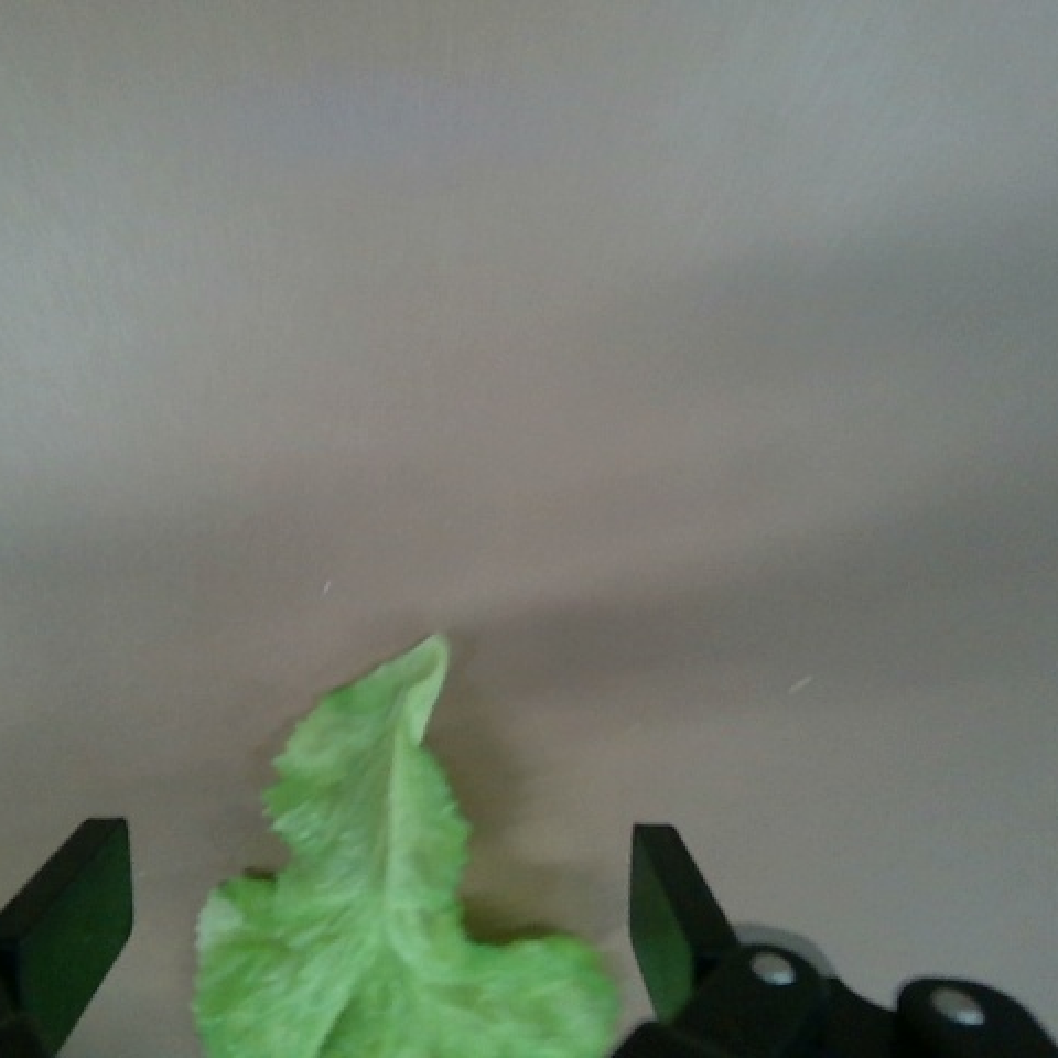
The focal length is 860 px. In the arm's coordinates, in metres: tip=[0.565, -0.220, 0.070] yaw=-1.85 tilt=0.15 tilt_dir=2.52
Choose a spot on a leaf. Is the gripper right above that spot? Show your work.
Leaf: at (342, 957)
Going straight down, the gripper lands at: (412, 699)
Gap right in the image ≈ -0.022 m
Gap up in the image ≈ -0.079 m
Image right, in the arm's axes = (cos(yaw), sin(yaw)) = (cos(-1.85), sin(-1.85)) = (-0.276, -0.961)
Image up, in the arm's axes = (-sin(yaw), cos(yaw)) = (0.961, -0.276)
Move = gap right × image right + gap up × image up = -0.022 × (-0.276, -0.961) + (-0.079) × (0.961, -0.276) = (-0.070, 0.043) m
New position = tip + move = (0.565, -0.220) + (-0.070, 0.043) = (0.495, -0.177) m
Length of the move = √((-0.070)² + 0.043²) = 0.082 m
Lined up (within 0.02 m)? 0.082 ≥ 0.02, so no
